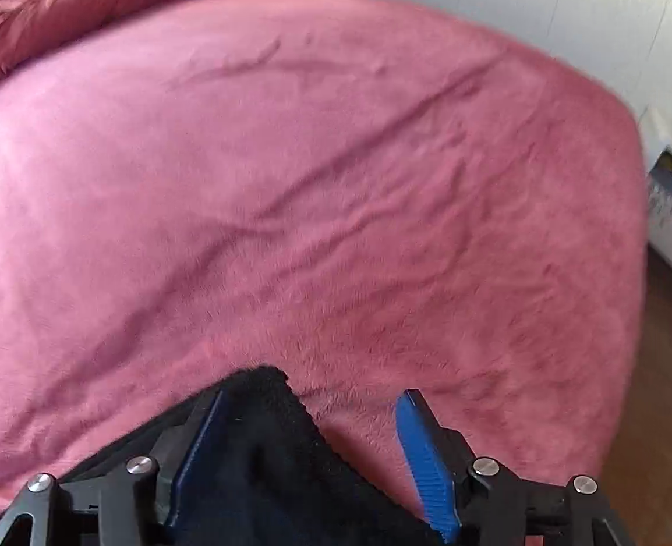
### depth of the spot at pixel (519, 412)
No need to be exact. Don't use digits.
one hundred forty-seven millimetres

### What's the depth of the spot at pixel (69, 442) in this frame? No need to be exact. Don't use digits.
one hundred eleven millimetres

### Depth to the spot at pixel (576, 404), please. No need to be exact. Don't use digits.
one hundred fifty-one millimetres

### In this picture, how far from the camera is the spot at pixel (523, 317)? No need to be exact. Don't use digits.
one hundred seventy-seven millimetres

